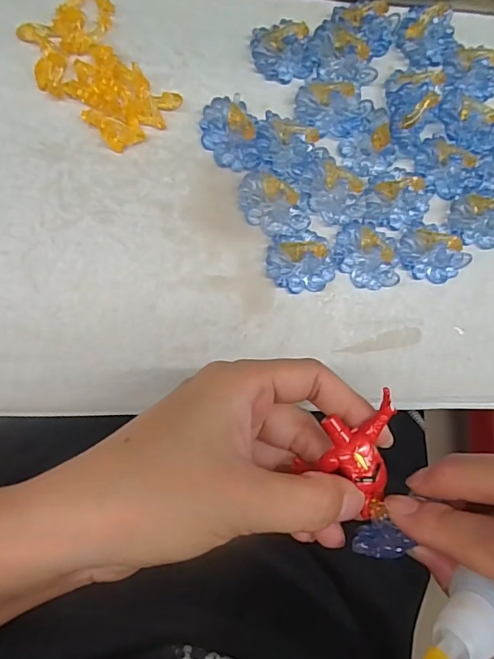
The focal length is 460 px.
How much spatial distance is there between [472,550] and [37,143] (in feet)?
0.795

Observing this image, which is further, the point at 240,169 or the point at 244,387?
the point at 240,169

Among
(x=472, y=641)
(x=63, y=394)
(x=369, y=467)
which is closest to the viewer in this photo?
(x=472, y=641)

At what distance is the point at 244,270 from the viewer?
231mm

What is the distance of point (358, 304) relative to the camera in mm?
238

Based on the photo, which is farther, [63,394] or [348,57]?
[348,57]

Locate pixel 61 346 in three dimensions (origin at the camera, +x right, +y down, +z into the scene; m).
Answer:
(-0.085, 0.008, 0.212)

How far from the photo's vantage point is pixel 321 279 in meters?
0.234

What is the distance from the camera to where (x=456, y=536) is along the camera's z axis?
144mm

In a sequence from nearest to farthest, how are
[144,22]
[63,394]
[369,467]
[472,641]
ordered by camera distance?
[472,641] < [369,467] < [63,394] < [144,22]

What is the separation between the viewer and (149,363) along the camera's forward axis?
0.217 meters

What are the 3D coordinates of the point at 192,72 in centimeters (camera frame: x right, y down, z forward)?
(-2.8, -13.1, 23.6)

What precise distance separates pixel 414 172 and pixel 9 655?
11.85 inches

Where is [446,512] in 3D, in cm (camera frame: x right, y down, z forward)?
(6.6, 6.0, 15.2)

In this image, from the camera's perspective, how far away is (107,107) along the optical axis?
218 mm

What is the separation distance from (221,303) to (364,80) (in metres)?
0.142

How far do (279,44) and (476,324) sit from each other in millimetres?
179

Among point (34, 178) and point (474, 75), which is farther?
point (474, 75)

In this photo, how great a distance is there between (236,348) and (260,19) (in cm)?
17.3

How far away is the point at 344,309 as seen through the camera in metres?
0.236

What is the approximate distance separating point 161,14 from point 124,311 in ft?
0.505

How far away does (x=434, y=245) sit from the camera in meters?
0.242

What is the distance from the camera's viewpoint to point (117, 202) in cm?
22.2
